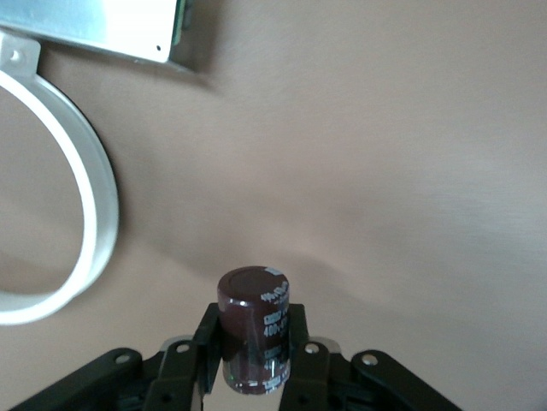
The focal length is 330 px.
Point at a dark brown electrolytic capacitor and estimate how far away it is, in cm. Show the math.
Location: (253, 330)
Edges: (253, 266), (254, 394)
Span in the image = sqrt((254 - 253)^2 + (394 - 266)^2) = 128 px
True span: about 5.2 cm
Distance = focal length * true span / span in the image = 330 * 5.2 / 128 = 13.4 cm
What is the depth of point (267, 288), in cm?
13.5
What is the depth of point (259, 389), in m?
0.136
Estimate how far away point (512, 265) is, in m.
0.194
